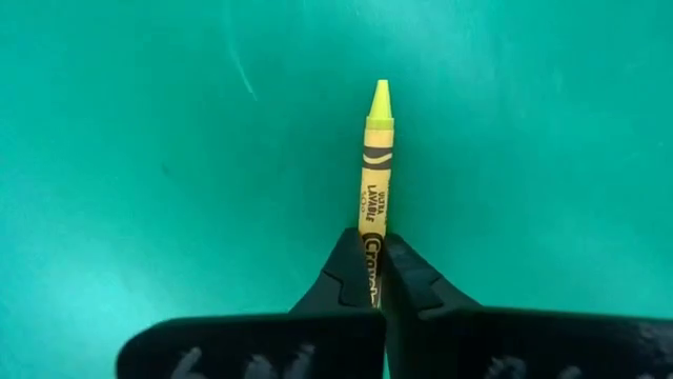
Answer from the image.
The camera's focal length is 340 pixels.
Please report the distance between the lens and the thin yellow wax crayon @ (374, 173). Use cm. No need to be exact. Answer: 9 centimetres
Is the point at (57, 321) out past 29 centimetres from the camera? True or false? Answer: false
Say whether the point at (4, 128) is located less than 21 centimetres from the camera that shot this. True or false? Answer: true
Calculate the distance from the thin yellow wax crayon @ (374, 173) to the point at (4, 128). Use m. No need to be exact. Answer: 0.11 metres
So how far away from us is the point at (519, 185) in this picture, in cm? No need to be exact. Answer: 10 centimetres
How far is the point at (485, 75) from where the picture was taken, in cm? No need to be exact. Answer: 9 centimetres
